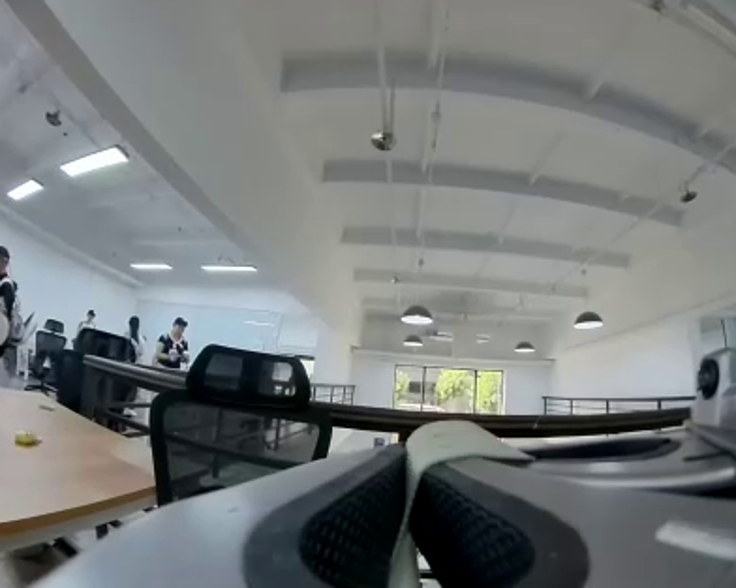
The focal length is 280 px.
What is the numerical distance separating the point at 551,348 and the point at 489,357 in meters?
1.718

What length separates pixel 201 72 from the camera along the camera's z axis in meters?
1.448

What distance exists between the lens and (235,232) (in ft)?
7.427

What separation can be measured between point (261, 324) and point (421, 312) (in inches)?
114.39

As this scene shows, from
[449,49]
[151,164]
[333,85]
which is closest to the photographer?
[151,164]

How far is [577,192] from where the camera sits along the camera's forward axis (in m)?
3.172

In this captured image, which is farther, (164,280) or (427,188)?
(164,280)

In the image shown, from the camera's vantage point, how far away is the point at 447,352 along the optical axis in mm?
6169

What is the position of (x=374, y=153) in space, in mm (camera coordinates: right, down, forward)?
(59, -1713, 3267)

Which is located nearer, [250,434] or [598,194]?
[250,434]

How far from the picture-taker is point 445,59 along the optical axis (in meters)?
1.954

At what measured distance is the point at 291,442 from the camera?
0.791m

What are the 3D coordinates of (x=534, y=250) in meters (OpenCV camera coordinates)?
(2.862, -0.779, 4.414)

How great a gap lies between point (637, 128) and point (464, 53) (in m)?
1.858

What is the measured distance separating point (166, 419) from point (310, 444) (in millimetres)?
422

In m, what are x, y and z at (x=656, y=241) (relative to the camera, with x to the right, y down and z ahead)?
(4.949, -0.993, 3.485)

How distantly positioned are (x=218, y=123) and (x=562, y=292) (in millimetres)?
6250

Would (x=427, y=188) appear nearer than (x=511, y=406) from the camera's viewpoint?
Yes

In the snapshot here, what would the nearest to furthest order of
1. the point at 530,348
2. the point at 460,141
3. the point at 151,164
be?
1. the point at 151,164
2. the point at 460,141
3. the point at 530,348

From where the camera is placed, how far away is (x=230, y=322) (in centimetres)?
504.0

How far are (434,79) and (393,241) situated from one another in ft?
9.069

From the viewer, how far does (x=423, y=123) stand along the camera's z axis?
2.709 m

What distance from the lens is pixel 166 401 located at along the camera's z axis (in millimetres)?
660
